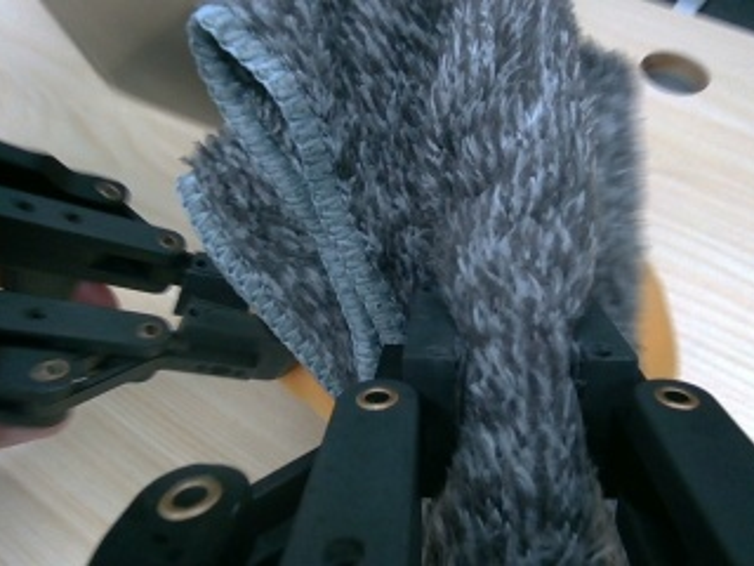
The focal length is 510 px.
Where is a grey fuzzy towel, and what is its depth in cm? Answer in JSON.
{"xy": [418, 159], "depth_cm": 9.6}
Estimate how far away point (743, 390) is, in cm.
24.2
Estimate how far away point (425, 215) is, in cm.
9.6
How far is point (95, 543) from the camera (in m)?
0.20
